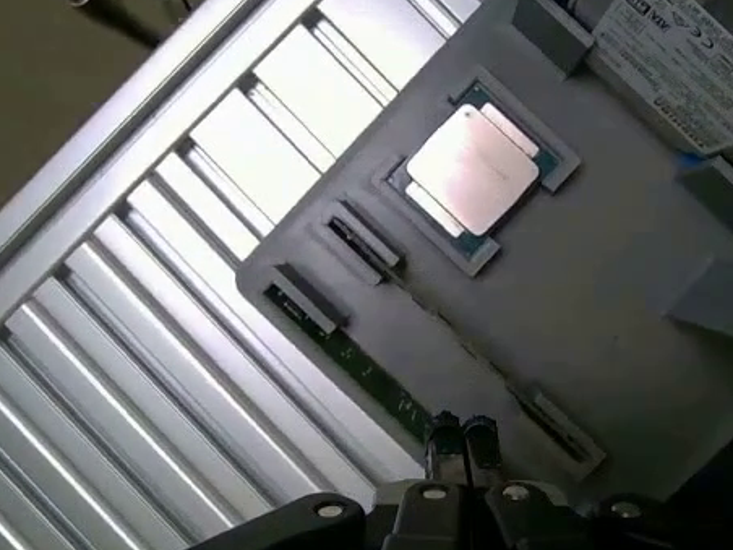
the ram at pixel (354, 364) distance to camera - 254 millimeters
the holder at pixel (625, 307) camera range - 257 millimeters
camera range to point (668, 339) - 255 millimeters
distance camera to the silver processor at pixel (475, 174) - 249 millimeters
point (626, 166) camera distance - 255 millimeters
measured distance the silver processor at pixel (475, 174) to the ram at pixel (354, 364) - 89 millimeters
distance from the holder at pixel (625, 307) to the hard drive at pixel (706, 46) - 117 millimeters
